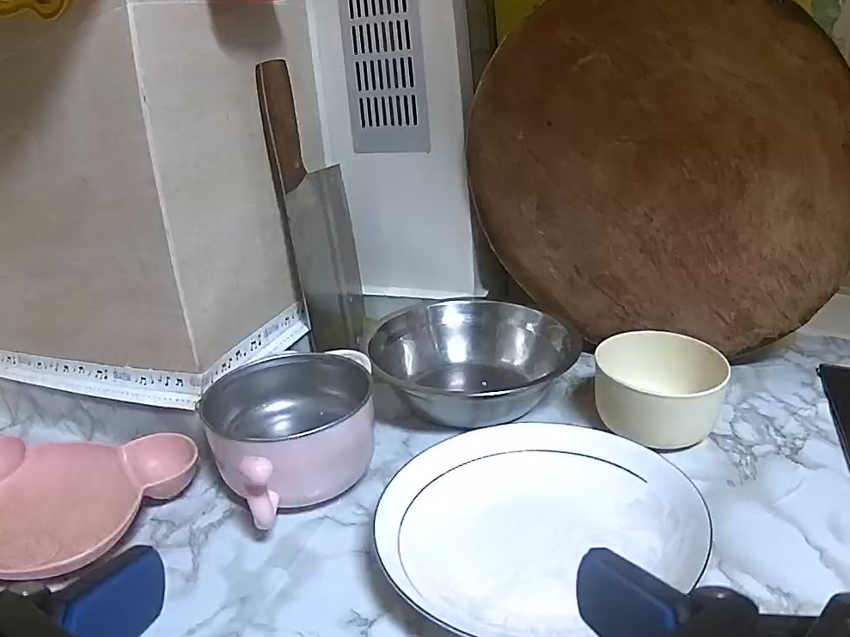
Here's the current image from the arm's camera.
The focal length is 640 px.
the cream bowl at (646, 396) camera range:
43 cm.
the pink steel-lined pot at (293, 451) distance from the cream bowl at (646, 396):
25 cm.
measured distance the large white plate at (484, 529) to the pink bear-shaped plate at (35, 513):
35 cm.
